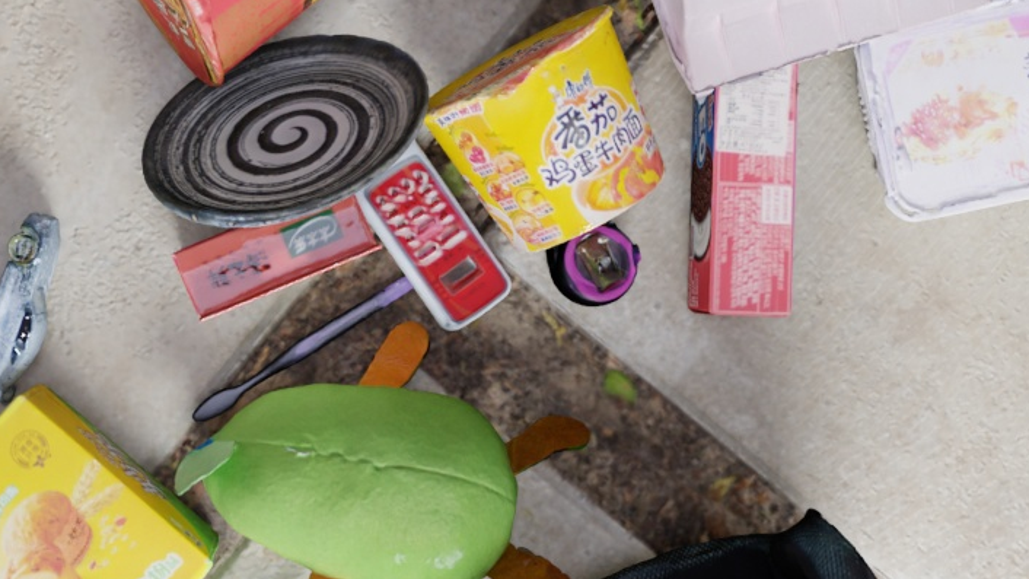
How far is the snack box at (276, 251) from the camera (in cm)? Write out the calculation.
Edges: (184, 288), (363, 215)
Physical span ≈ 11.6 cm
Apparent span = sqrt((363 - 184)^2 + (288 - 215)^2) = 193 px
Focal length ≈ 1340 px
Depth = focal length * physical span / apparent span = 1340 * 11.6 / 193 = 80.5 cm
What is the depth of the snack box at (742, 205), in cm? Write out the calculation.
Edges: (747, 78), (740, 316)
Physical span ≈ 15.6 cm
Apparent span = sqrt((747 - 740)^2 + (316 - 78)^2) = 238 px
Depth = focal length * physical span / apparent span = 1340 * 15.6 / 238 = 87.8 cm
